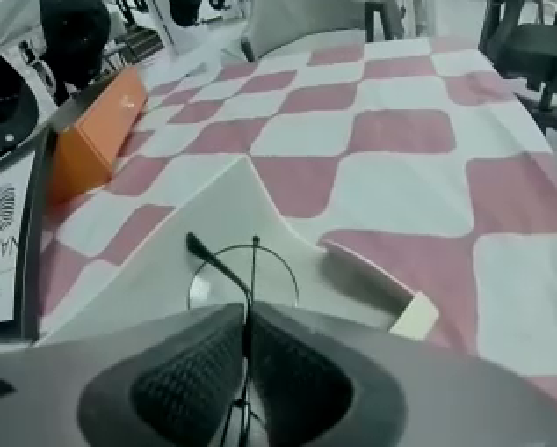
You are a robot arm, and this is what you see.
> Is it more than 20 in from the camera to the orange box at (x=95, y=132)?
No.
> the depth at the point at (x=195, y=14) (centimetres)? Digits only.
69.6
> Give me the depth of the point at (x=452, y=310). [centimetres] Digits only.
11.8
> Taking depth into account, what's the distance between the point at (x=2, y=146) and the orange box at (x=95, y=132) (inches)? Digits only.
10.8
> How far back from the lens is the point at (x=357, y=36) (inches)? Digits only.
34.1
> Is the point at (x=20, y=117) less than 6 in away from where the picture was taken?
No.
